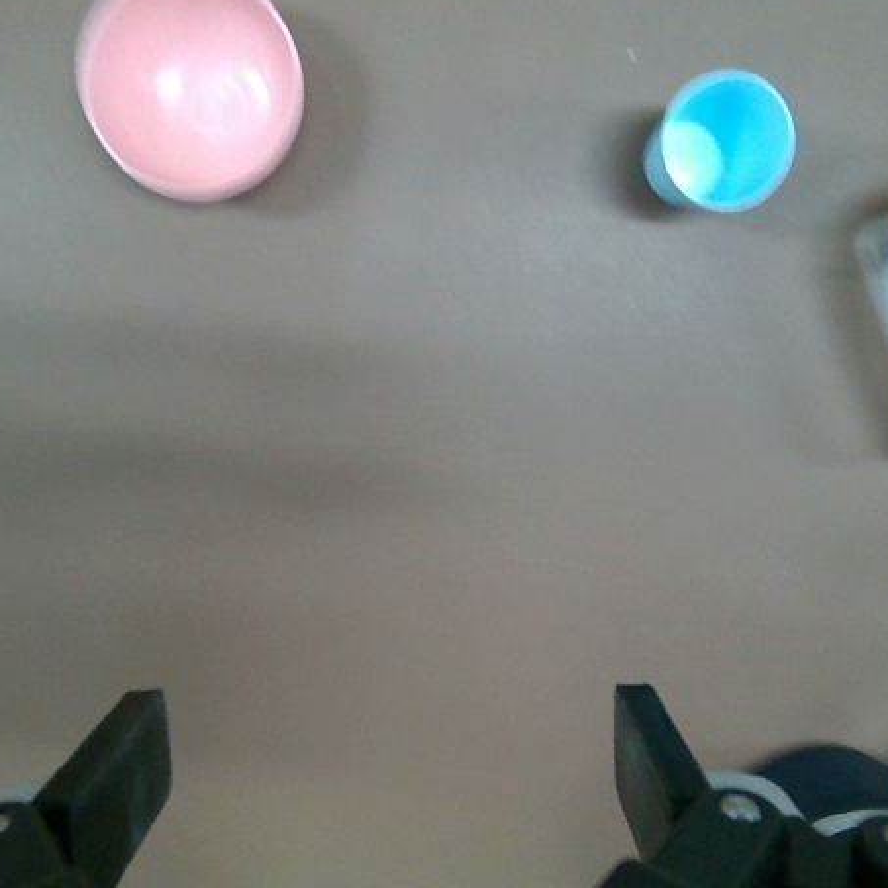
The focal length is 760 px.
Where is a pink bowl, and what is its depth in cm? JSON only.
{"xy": [189, 59], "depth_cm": 49.7}
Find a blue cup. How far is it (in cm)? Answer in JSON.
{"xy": [720, 151], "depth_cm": 50.8}
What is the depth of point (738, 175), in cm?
49.7
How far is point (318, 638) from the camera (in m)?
0.573
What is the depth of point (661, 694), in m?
0.583
